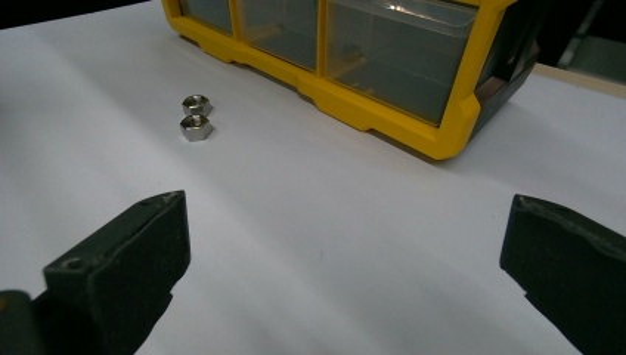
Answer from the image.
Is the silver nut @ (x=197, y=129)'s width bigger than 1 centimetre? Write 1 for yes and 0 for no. 1
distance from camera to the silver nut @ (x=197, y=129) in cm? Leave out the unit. 25.5
